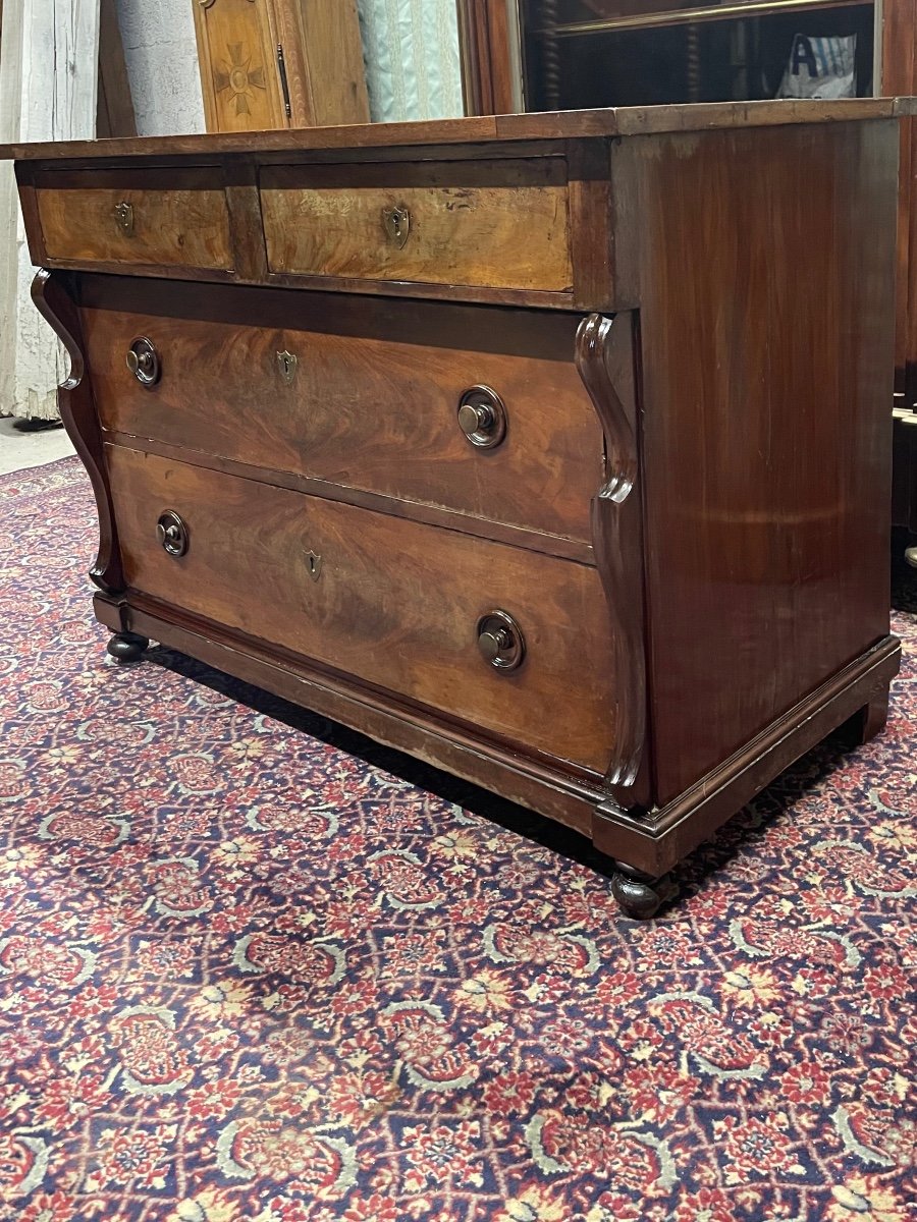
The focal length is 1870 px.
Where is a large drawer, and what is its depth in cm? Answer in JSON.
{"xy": [362, 395], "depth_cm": 247.4}
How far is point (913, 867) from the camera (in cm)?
238.4
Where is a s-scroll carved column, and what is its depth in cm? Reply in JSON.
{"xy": [619, 531], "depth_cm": 217.6}
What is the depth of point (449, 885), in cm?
242.5
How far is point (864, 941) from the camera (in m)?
2.254
